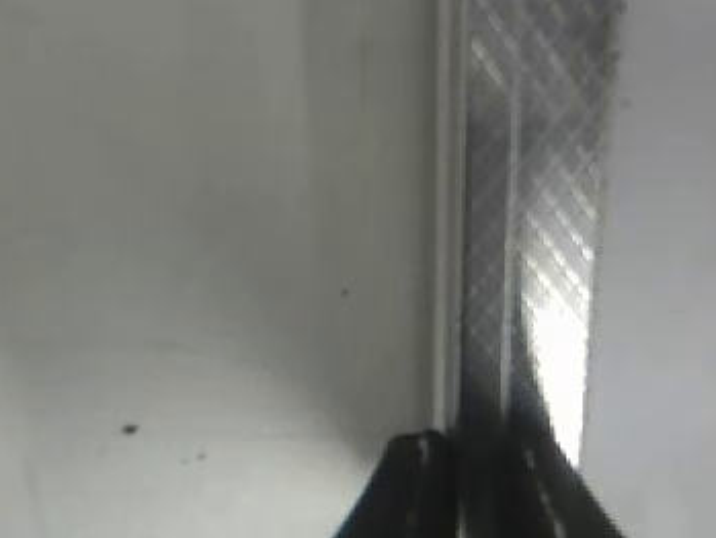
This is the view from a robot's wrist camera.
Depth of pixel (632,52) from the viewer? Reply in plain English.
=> It's 0.106 m away.
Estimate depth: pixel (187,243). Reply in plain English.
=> Roughly 0.112 m from the viewpoint.
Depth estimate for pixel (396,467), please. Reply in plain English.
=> Roughly 0.107 m.
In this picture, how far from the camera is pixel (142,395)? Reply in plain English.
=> It's 0.119 m away.
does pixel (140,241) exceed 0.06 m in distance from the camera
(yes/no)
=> yes
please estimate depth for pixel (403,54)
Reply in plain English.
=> About 0.107 m from the camera.
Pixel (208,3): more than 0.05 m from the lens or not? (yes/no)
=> yes
